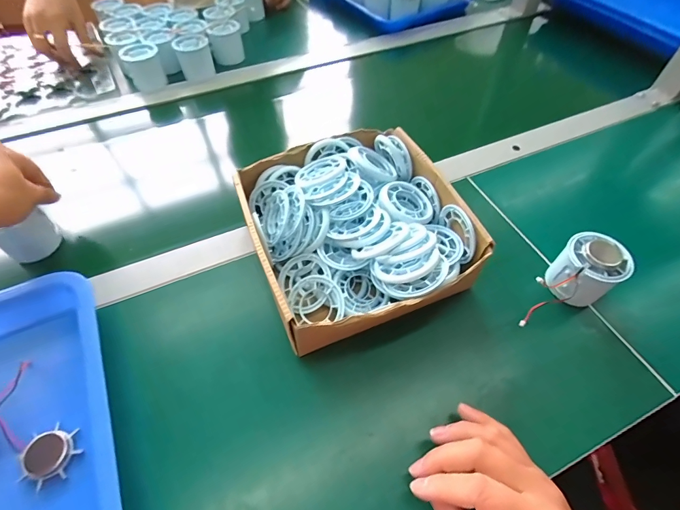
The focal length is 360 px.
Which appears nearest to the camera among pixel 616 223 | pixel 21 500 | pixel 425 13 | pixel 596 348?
pixel 21 500

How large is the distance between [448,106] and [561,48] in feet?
0.89

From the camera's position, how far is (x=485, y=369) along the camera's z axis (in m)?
0.33

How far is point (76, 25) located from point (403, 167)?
0.62 metres

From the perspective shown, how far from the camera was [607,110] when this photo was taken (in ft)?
2.09

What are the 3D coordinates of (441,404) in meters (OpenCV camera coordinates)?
(0.087, 0.128, 0.313)

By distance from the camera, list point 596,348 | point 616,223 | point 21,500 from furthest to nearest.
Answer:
point 616,223 > point 596,348 > point 21,500

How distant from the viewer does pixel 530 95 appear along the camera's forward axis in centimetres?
85.6

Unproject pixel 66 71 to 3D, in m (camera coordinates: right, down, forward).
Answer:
(-0.457, -0.306, 0.609)

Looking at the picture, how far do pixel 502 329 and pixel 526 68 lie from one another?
2.432 ft

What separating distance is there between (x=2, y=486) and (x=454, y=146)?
1050mm

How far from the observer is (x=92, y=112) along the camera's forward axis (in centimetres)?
57.0

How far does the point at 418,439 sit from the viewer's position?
29.8 centimetres

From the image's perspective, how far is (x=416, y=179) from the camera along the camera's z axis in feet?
1.31

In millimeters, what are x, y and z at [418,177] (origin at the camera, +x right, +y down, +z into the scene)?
(85, -83, 393)

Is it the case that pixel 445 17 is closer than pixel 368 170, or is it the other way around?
pixel 368 170

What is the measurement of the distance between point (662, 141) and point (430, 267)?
0.58 metres

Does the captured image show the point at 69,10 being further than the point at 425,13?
No

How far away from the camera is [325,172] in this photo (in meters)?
0.38

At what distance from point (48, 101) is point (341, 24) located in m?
0.57

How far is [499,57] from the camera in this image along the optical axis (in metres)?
0.84

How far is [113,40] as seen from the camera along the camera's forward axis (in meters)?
0.59
